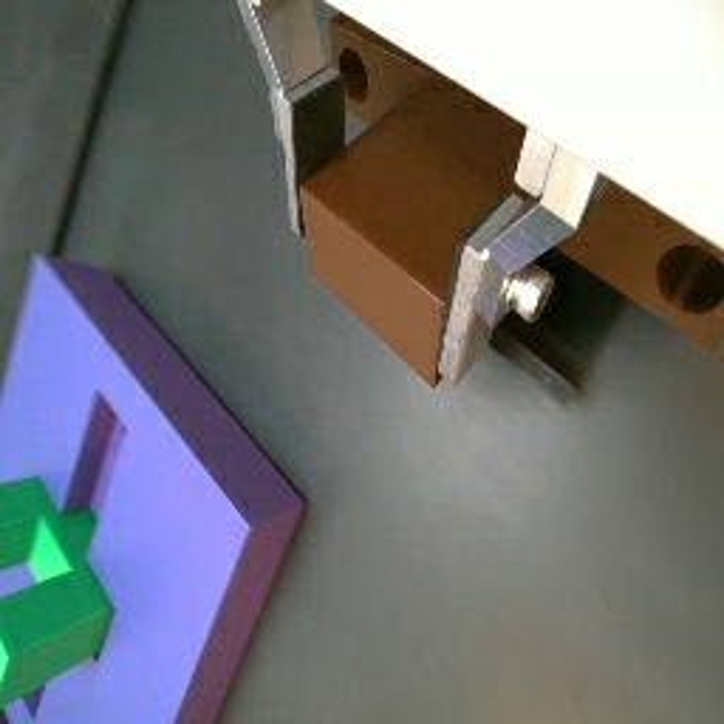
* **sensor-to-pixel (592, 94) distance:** 2.5 in.
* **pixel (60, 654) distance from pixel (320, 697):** 5.9 in.
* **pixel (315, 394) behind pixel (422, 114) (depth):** 3.6 in.
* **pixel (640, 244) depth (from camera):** 6.1 in.
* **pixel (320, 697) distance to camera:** 10.3 in.
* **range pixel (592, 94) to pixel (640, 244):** 4.4 in.
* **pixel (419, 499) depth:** 9.3 in.
